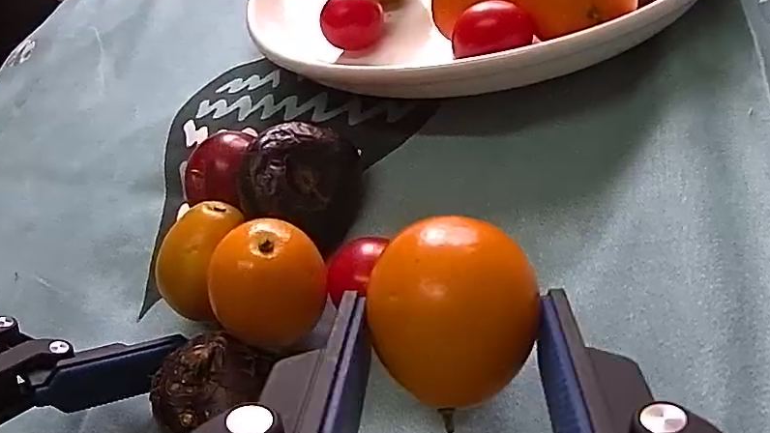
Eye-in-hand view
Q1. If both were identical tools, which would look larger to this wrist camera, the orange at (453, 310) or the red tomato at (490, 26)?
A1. the orange

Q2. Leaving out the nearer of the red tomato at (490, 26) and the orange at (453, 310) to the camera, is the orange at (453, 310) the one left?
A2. no

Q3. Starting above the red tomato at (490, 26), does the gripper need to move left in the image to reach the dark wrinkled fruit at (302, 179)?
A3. yes

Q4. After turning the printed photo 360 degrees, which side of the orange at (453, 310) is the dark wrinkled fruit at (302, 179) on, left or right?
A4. left

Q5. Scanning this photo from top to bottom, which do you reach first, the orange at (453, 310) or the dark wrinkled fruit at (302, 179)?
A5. the dark wrinkled fruit

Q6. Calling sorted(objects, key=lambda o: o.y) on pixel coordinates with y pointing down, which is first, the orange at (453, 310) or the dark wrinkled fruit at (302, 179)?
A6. the dark wrinkled fruit

